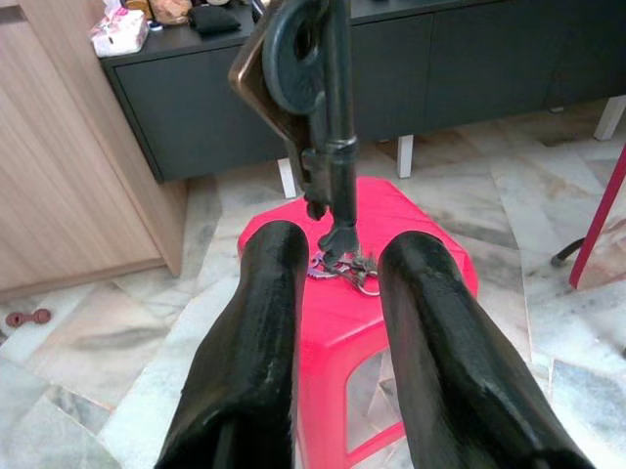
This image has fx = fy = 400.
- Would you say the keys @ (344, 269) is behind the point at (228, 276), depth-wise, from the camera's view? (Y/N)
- N
